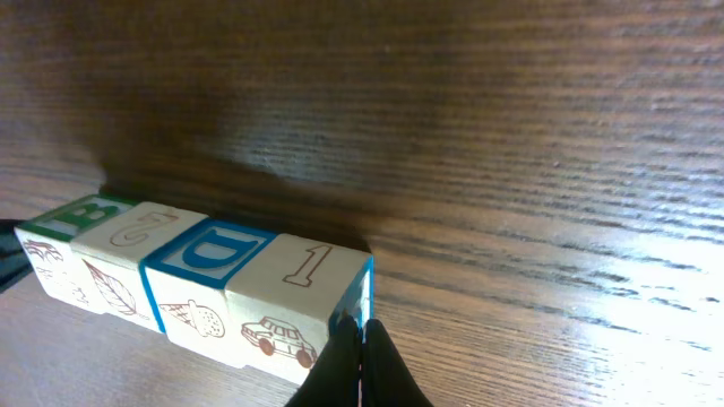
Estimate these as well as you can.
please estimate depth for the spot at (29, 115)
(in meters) 0.148 meters
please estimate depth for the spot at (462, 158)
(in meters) 0.090 meters
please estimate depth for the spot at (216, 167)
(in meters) 0.121 meters
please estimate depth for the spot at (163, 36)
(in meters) 0.107 meters
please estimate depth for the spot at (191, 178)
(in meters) 0.128 meters
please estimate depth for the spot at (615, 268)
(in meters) 0.087 meters
